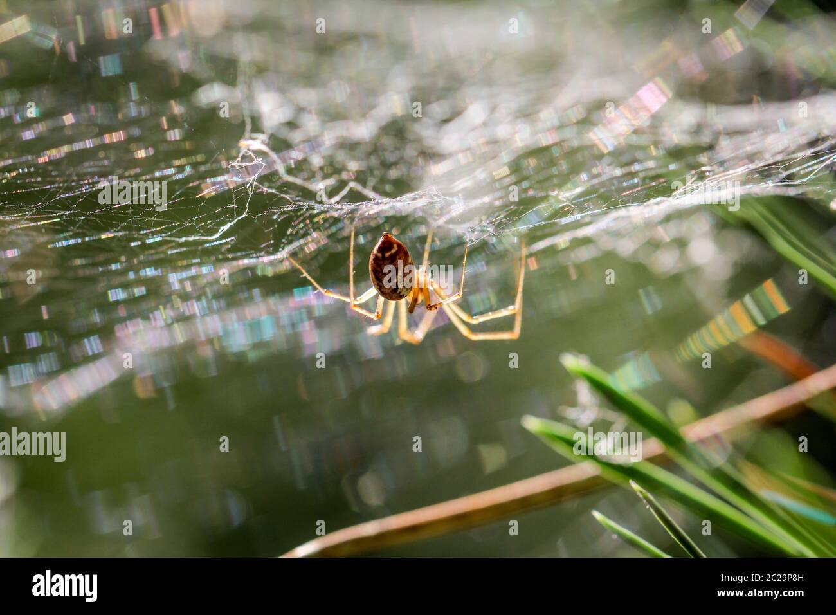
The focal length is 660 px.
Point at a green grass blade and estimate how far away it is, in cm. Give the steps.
Location: (663, 486)
Opposite edges: (523, 418), (801, 551)
Size in the image = sqrt((801 - 523)**2 + (551 - 418)**2) = 308 px
Physical size ~ 1.6 cm
Depth = focal length * physical size / size in the image = 660 * 1.6 / 308 = 3.4 cm
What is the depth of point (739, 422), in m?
0.043
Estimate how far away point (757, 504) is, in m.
0.036
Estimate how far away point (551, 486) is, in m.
0.044
